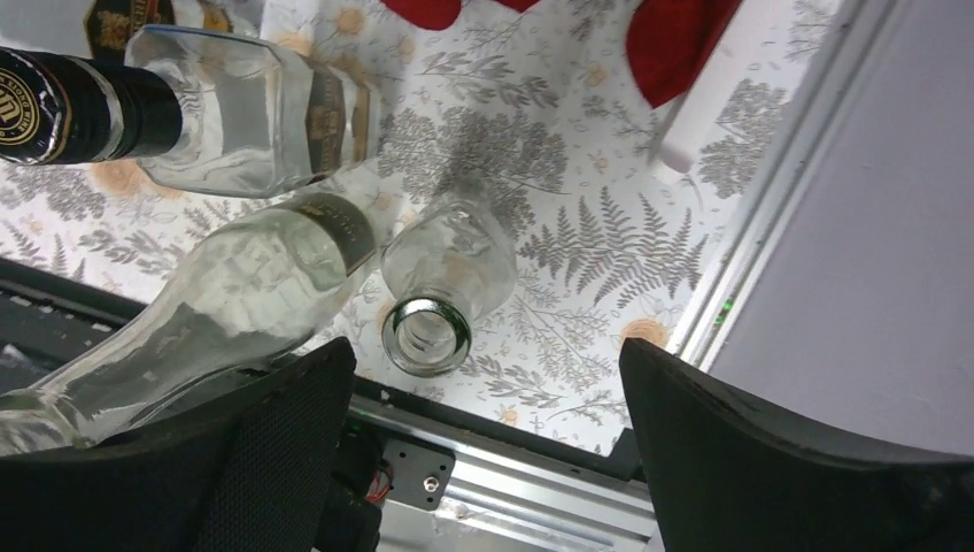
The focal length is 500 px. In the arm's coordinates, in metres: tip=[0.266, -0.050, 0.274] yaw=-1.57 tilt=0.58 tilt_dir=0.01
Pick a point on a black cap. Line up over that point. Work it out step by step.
Black cap: at (62, 91)
Going straight down, the gripper lands at: (494, 208)
Offset right in the picture ~ -0.107 m
Offset up in the picture ~ 0.072 m
Picture right, in the arm's axes = (cos(yaw), sin(yaw)) = (cos(-1.57), sin(-1.57)) = (0.001, -1.000)
Picture up, in the arm's axes = (-sin(yaw), cos(yaw)) = (1.000, 0.001)
Move = offset right * picture right + offset up * picture up = -0.107 * (0.001, -1.000) + 0.072 * (1.000, 0.001) = (0.072, 0.107) m
Goal = tip + move = (0.266, -0.050) + (0.072, 0.107) = (0.338, 0.057) m
Distance to move = sqrt(0.072**2 + 0.107**2) = 0.129 m
Already lined up (within 0.02 m)? 0.129 >= 0.02, so no
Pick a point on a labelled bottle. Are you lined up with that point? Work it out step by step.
Labelled bottle: at (241, 121)
Going straight down, the gripper lands at: (494, 208)
Offset right in the picture ~ -0.098 m
Offset up in the picture ~ 0.066 m
Picture right, in the arm's axes = (cos(yaw), sin(yaw)) = (cos(-1.57), sin(-1.57)) = (0.001, -1.000)
Picture up, in the arm's axes = (-sin(yaw), cos(yaw)) = (1.000, 0.001)
Move = offset right * picture right + offset up * picture up = -0.098 * (0.001, -1.000) + 0.066 * (1.000, 0.001) = (0.066, 0.098) m
Goal = tip + move = (0.266, -0.050) + (0.066, 0.098) = (0.332, 0.048) m
Distance to move = sqrt(0.066**2 + 0.098**2) = 0.118 m
Lined up (within 0.02 m)? 0.118 >= 0.02, so no
